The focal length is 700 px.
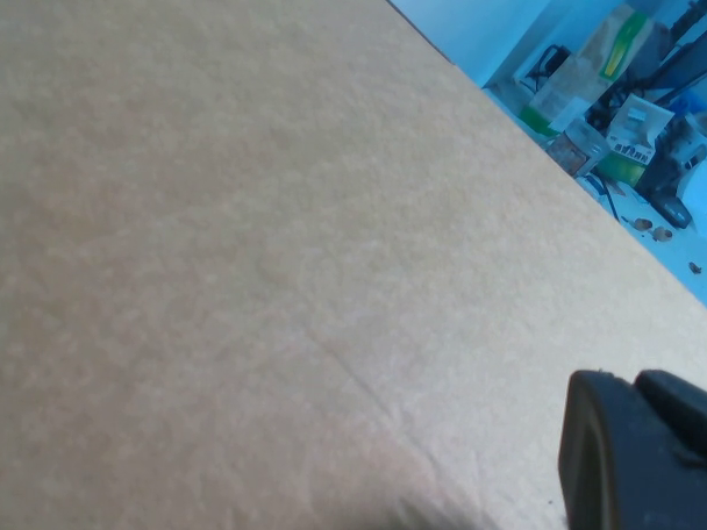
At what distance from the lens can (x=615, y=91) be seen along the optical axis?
140.0cm

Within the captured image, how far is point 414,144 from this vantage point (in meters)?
0.21

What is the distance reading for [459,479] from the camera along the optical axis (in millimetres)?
127

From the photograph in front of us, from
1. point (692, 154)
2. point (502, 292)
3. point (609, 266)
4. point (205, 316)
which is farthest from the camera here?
point (692, 154)

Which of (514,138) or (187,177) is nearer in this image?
(187,177)

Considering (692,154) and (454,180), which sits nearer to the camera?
(454,180)

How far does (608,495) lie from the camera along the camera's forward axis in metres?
0.08

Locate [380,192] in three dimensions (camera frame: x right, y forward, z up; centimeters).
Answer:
(0.7, 17.9, 1.9)

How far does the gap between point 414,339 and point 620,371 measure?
0.07 meters

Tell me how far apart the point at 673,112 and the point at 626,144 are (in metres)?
0.19

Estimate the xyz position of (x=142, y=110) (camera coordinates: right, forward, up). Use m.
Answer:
(-0.044, 0.148, 0.032)

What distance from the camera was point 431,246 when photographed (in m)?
0.17

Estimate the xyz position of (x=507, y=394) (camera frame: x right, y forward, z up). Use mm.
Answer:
(33, 152, -28)

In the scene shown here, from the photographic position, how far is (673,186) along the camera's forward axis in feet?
4.59

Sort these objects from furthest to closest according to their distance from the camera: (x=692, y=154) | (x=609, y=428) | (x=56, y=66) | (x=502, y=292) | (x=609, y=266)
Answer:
(x=692, y=154), (x=609, y=266), (x=502, y=292), (x=56, y=66), (x=609, y=428)

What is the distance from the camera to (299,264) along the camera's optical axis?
0.14 m

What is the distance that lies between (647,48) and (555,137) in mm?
303

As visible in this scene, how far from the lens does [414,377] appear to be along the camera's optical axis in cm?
13.9

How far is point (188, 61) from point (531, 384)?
0.364 feet

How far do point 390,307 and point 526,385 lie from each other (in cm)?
3.7

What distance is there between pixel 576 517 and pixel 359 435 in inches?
1.44

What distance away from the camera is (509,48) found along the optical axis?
1.22 m
